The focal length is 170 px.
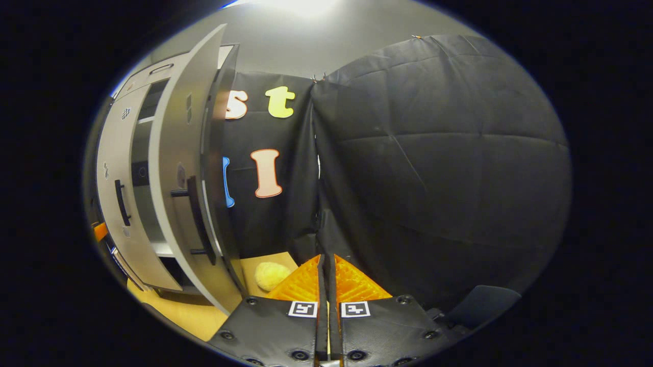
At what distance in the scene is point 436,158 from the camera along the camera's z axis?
44.1 centimetres

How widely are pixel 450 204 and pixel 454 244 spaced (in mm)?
162

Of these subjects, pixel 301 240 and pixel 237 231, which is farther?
pixel 301 240

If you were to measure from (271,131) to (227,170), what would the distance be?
379 millimetres

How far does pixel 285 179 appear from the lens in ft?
3.300

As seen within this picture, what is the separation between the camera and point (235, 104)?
747 mm

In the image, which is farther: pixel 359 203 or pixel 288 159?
pixel 288 159

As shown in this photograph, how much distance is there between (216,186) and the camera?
1.369 feet

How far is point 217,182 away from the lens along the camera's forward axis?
17.47 inches

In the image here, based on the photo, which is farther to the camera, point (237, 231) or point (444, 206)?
point (237, 231)

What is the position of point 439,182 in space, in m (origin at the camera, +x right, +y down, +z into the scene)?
(0.360, -0.017, 0.441)

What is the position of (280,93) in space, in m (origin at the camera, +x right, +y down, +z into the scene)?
(-0.322, -0.728, 0.912)

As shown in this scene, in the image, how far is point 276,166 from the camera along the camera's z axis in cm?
95.7

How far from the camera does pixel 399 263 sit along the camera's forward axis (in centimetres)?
59.1

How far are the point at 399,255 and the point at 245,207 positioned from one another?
84.1cm

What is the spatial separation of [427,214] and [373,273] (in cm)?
49.0

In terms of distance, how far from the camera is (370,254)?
743 mm

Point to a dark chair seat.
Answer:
(479,303)

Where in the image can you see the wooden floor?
(183, 311)
